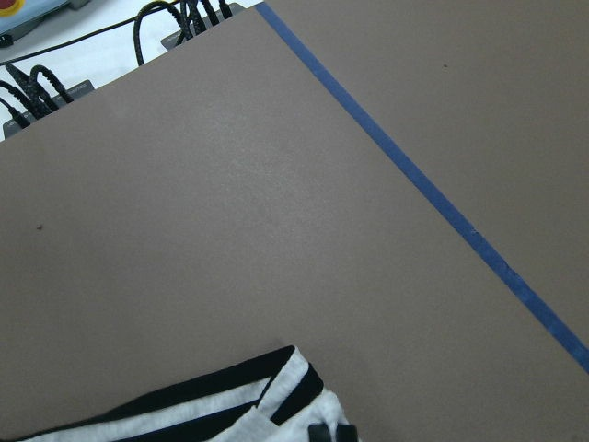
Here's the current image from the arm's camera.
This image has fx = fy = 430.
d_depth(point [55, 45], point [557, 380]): 9.7 in
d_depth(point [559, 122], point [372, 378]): 2.3 in
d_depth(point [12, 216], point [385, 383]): 1.9 in
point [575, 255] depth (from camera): 9.8 in
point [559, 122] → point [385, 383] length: 8.2 in
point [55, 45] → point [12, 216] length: 11.1 in
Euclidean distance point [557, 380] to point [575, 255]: 2.9 in
